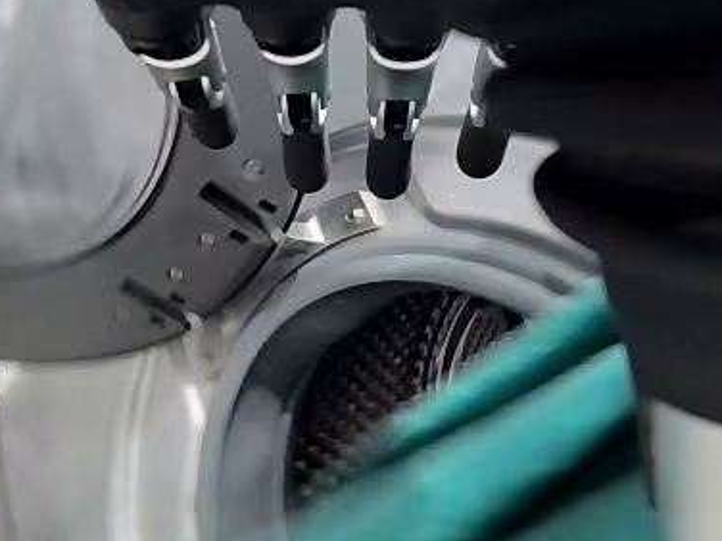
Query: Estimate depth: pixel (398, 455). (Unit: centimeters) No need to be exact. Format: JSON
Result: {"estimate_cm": 13}
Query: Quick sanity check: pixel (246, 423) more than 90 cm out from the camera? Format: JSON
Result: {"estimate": false}
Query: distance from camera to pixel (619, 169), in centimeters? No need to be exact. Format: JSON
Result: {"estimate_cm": 6}
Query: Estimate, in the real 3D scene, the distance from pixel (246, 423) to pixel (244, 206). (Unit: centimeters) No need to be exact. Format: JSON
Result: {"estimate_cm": 15}
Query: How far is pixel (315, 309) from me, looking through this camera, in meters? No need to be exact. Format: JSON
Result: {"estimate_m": 0.35}
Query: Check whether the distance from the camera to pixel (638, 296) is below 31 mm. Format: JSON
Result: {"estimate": false}
